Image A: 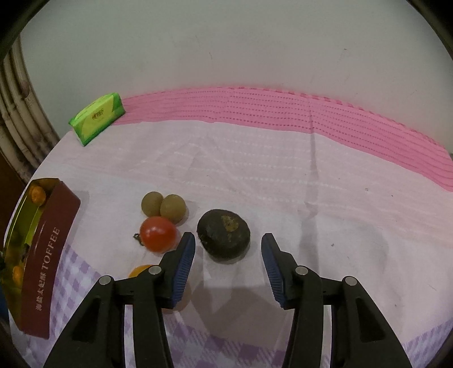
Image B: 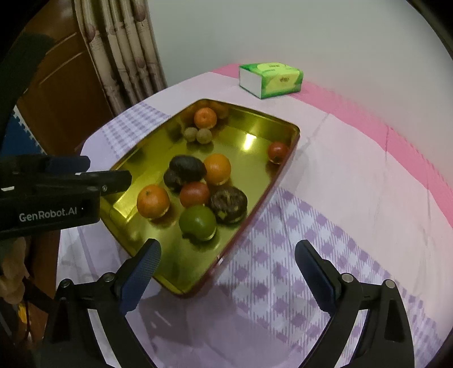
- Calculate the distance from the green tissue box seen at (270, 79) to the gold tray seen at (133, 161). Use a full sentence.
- The distance of the green tissue box seen at (270, 79) from the gold tray seen at (133, 161) is about 314 millimetres.
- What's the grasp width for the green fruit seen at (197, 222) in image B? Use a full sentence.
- A gripper closing on the green fruit seen at (197, 222) in image B needs an opening of about 35 millimetres.
